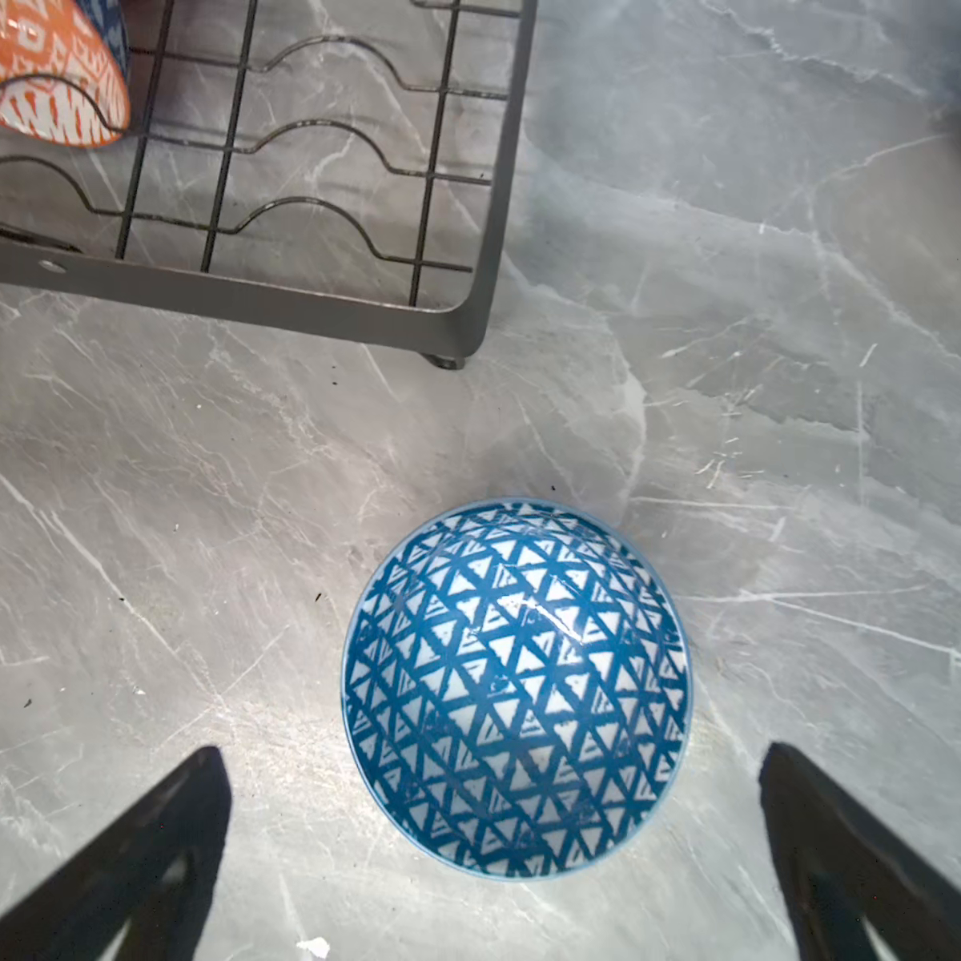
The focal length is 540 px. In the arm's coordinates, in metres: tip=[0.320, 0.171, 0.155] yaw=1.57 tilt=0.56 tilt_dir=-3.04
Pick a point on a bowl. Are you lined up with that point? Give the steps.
Bowl: at (514, 665)
Where the gripper would land: (503, 654)
Offset right in the image ≈ 0.004 m
Offset up in the image ≈ -0.003 m
Image right, in the arm's axes = (cos(yaw), sin(yaw)) = (cos(1.57), sin(1.57)) = (0.001, 1.000)
Image up, in the arm's axes = (-sin(yaw), cos(yaw)) = (-1.000, 0.001)
Move = offset right · image right + offset up · image up = 0.004 · (0.001, 1.000) + (-0.003) · (-1.000, 0.001) = (0.003, 0.004) m
New position = tip + move = (0.320, 0.171) + (0.003, 0.004) = (0.323, 0.175) m
Length of the move = √(0.003² + 0.004²) = 0.005 m
Lined up (within 0.02 m)? 0.005 < 0.02, so yes
